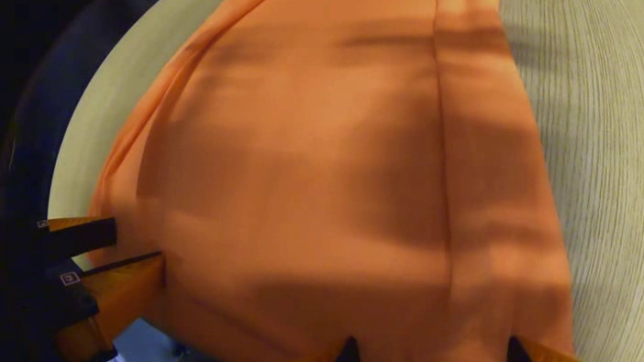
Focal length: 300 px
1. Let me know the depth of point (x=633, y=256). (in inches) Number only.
3.3
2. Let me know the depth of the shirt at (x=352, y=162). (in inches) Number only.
6.1
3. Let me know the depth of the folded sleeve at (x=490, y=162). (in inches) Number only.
5.0
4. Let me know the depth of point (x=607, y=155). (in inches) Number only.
4.1
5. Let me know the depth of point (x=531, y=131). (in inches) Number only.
4.9
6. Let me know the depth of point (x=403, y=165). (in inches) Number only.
5.7
